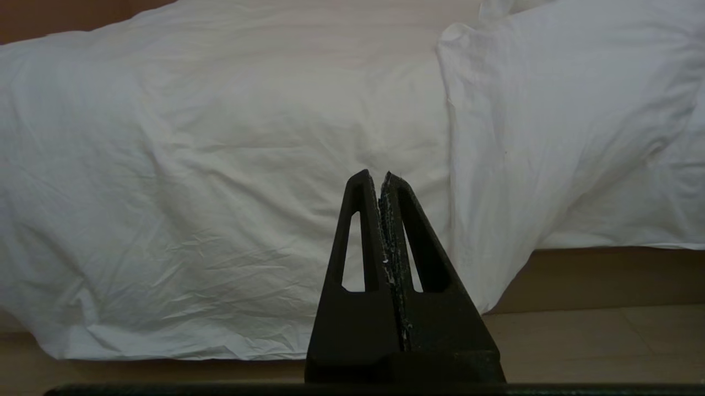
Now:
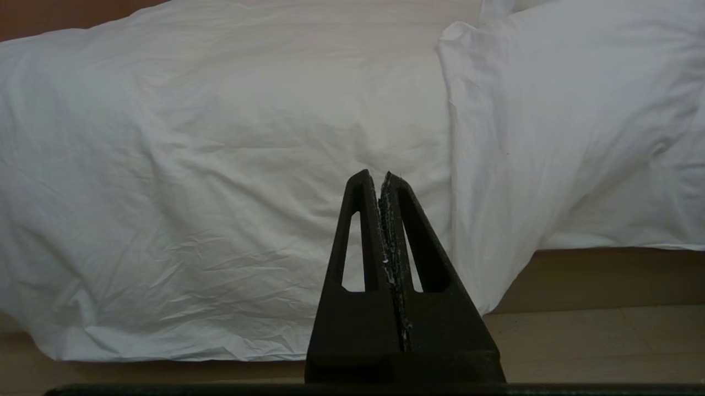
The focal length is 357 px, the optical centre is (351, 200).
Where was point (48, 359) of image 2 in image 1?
[50, 358]
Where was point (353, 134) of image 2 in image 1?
[353, 134]
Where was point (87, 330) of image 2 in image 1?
[89, 329]
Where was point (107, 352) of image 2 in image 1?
[109, 351]
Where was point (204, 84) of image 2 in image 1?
[205, 85]
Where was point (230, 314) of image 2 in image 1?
[231, 313]
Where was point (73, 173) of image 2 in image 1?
[76, 173]
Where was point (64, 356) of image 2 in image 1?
[66, 355]
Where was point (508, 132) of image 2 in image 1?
[506, 132]
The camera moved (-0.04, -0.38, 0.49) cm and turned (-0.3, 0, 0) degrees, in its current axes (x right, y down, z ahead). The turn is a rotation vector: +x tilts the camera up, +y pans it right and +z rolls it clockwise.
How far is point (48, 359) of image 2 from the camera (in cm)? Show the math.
Same point in image 1: (50, 358)
Lens distortion: small
Corrected for the turn = (50, 358) rotated by (0.3, 0, 0) degrees = (51, 356)
Disparity in x = 51 − 48 = 3 px, too small to triangulate
Depth by eye ≈ 80.5 cm
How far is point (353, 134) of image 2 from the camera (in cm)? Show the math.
Same point in image 1: (353, 134)
Lens distortion: small
Corrected for the turn = (353, 134) rotated by (0.3, 0, 0) degrees = (353, 132)
Disparity in y = 132 − 134 = -2 px, too small to triangulate
Depth by eye ≈ 51.6 cm
